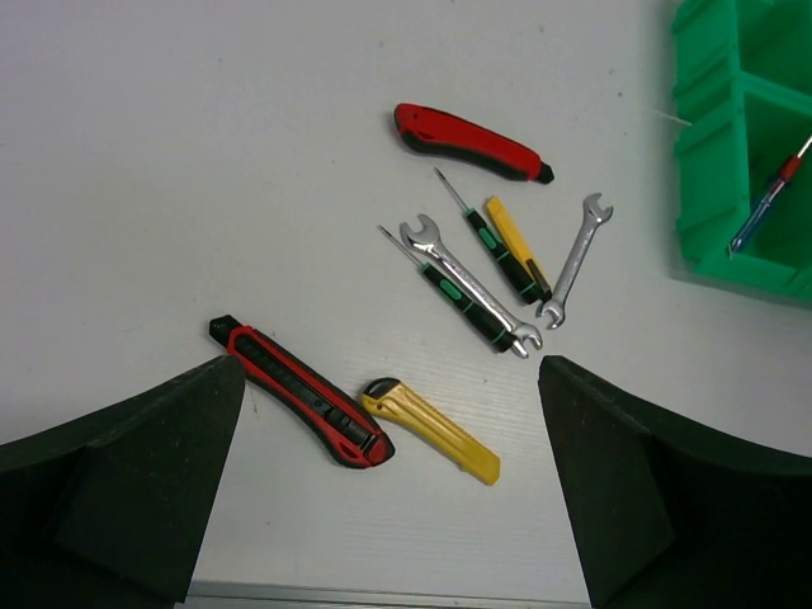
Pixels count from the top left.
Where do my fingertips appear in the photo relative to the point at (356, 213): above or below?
below
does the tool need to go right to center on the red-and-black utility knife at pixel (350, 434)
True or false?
false
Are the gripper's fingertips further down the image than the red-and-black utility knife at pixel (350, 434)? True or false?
false
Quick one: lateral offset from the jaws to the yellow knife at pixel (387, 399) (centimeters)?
left by 1.0 centimetres
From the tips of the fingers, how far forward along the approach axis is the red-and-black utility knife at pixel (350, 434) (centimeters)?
7.0 centimetres
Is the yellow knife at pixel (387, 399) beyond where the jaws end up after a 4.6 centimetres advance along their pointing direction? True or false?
true
